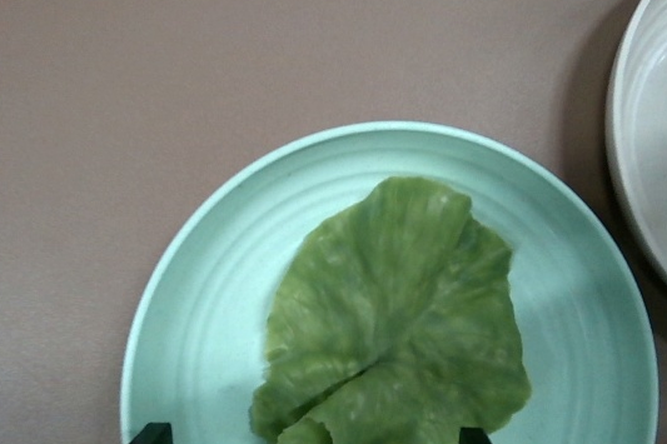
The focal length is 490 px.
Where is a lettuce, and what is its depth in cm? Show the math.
Location: (394, 339)
Edge pixels: (253, 429), (510, 258)
Size in the image = √((510 − 253)² + (429 − 258)²) = 309 px
Physical size ≈ 12.4 cm
Distance from the camera = focal length × physical size / size in the image = 490 × 12.4 / 309 = 19.7 cm
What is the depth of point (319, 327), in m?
0.186
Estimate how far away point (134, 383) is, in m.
0.160
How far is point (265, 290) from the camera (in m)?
0.190
